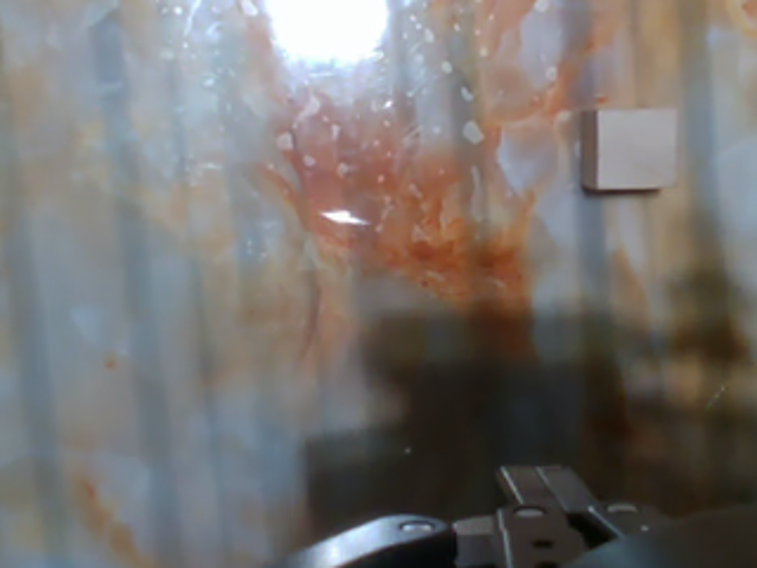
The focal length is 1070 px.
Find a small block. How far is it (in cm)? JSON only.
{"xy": [630, 136], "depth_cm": 39.4}
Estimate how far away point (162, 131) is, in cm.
41.9
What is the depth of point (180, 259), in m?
0.424
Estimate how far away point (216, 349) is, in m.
0.428
